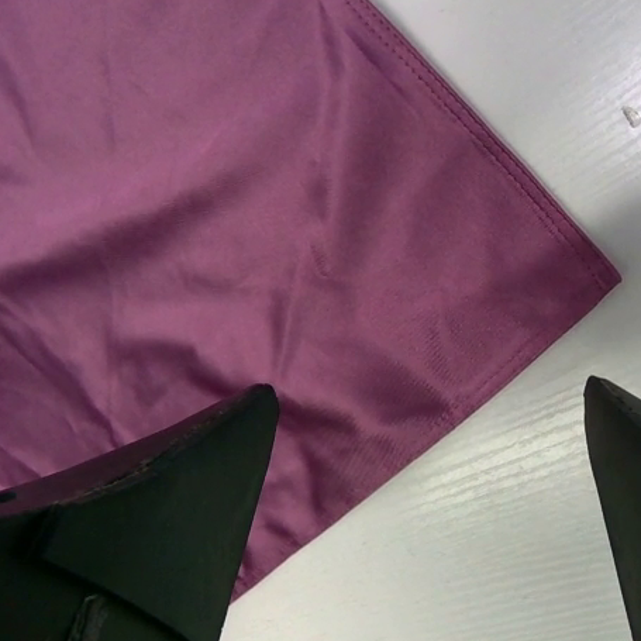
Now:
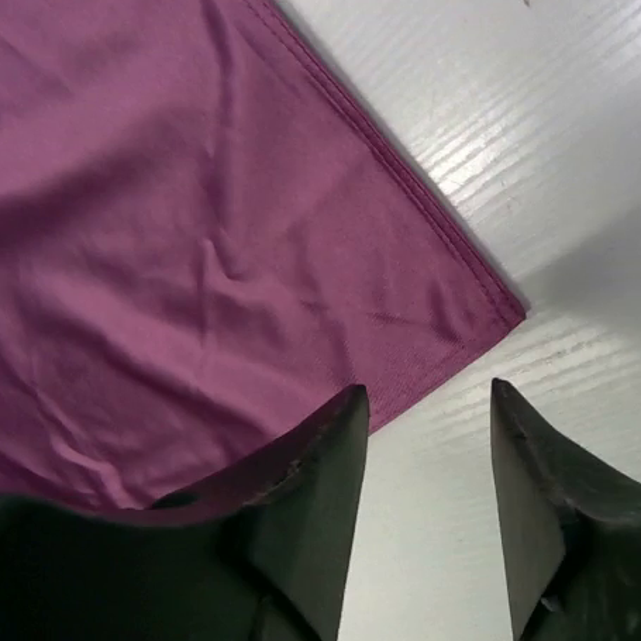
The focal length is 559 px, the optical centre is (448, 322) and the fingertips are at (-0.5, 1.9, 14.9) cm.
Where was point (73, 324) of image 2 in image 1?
[163, 344]
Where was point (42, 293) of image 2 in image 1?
[134, 317]
